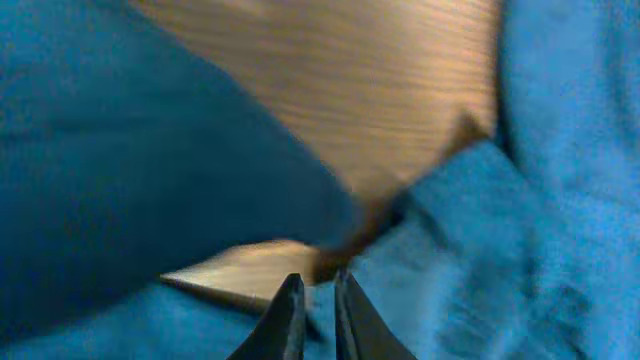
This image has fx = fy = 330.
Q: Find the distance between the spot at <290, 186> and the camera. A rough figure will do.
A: around 17 centimeters
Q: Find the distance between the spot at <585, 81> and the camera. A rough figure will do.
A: around 24 centimeters
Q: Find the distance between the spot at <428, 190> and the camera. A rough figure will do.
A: around 22 centimeters
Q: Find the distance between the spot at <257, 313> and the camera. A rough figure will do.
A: around 18 centimeters
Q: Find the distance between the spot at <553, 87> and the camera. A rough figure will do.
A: around 23 centimeters
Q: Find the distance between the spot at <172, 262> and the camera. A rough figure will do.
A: around 15 centimeters
